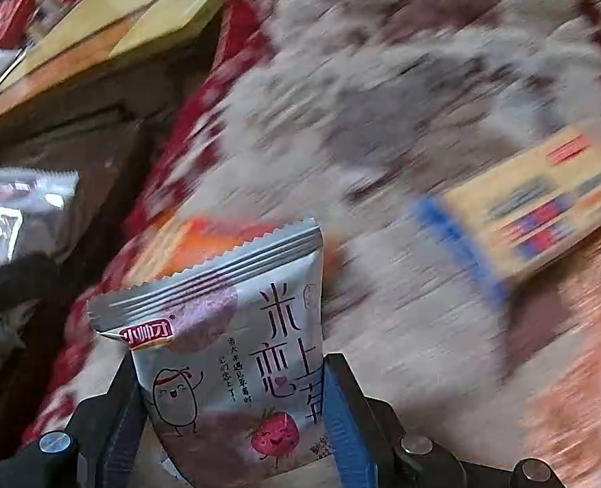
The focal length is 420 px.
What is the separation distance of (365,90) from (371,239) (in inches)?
4.87

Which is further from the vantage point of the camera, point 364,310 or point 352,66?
point 352,66

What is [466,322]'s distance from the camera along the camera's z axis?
0.18 meters

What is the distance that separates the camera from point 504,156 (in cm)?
22.1

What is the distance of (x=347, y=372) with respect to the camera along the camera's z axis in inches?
4.26

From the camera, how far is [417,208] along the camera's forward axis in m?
0.22

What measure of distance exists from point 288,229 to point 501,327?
4.69 inches

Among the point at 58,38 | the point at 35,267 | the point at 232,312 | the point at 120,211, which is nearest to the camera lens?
the point at 232,312

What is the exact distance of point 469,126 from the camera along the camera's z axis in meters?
0.24

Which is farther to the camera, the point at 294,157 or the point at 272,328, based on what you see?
the point at 294,157

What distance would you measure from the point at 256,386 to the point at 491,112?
22.5 cm

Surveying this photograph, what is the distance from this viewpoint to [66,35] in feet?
2.85

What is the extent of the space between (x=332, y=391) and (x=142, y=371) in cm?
5.0

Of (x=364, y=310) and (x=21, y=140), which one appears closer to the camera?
(x=364, y=310)

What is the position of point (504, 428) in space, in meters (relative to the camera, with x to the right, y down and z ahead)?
(0.079, 0.067, 0.134)

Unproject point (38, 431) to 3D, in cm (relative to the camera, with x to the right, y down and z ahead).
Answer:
(-18.3, 13.4, 23.7)

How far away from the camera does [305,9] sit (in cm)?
35.7

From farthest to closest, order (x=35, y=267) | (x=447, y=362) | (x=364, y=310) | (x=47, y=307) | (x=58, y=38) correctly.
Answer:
(x=58, y=38), (x=47, y=307), (x=364, y=310), (x=447, y=362), (x=35, y=267)

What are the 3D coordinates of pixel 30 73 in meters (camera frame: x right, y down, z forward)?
(-0.641, -0.434, 0.819)

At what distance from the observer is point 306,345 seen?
11.2 centimetres

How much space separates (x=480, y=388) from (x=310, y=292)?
99mm

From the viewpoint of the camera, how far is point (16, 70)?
3.234 ft
